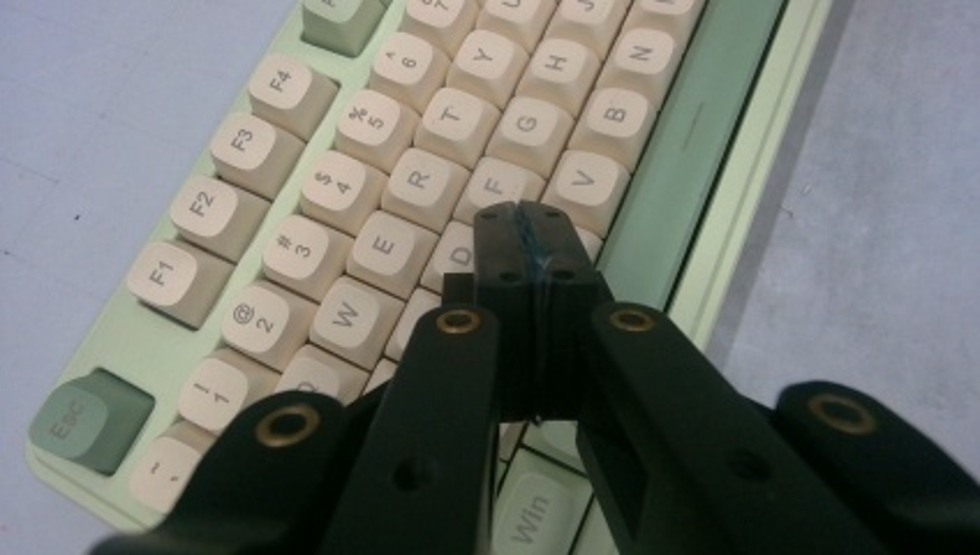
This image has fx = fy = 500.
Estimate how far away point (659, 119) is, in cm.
12.6
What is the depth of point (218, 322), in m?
0.124
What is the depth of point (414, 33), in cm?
13.5
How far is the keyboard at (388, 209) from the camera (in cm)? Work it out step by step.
True size ~ 19.0 cm
Edge pixels: (106, 303), (804, 73)
Size in the image = sqrt((804 - 106)**2 + (303 - 73)**2) = 735 px
Depth = focal length * true size / size in the image = 500 * 19.0 / 735 = 12.9 cm
